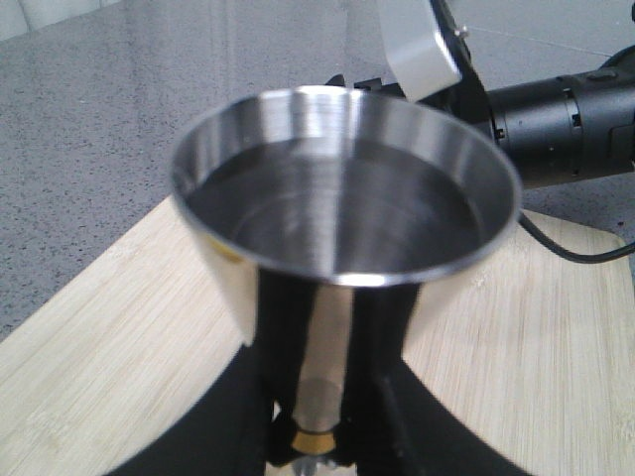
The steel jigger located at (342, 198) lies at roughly 4 in from the camera.
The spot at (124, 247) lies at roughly 11 in from the camera.
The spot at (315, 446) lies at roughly 3 in from the camera.
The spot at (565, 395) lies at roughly 9 in from the camera.
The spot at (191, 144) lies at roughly 3 in from the camera.
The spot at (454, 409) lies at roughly 8 in from the camera.
